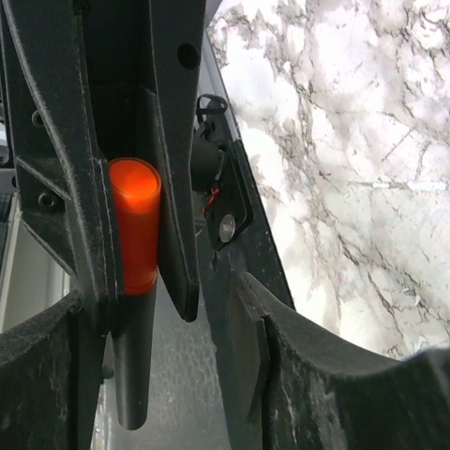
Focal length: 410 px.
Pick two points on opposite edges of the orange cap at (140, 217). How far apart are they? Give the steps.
Actual size: about 3.9 cm
Endpoints: (132, 158), (150, 288)
Size in pixels = sqrt((150 - 132)^2 + (288 - 158)^2) = 131 px
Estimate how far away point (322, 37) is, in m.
0.363
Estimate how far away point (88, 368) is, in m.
0.110
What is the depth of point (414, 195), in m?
0.258
